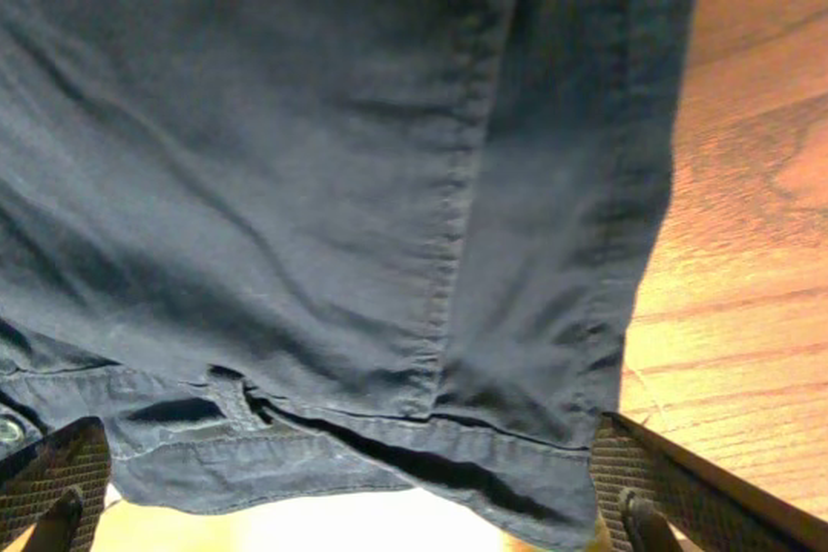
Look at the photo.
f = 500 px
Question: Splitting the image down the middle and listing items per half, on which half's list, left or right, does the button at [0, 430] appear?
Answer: left

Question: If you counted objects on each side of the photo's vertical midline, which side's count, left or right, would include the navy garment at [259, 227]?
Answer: left

